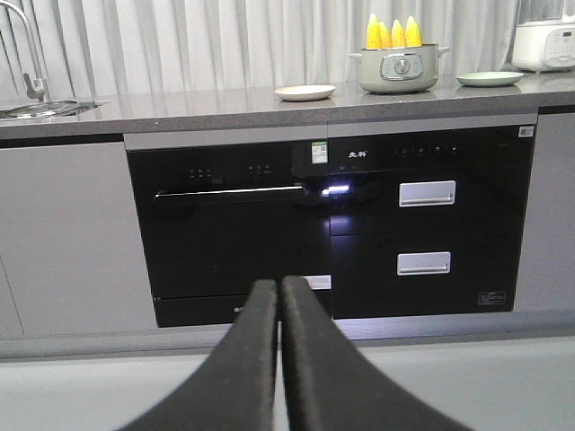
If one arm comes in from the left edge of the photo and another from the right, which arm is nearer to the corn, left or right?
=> right
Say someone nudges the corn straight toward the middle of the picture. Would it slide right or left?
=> left
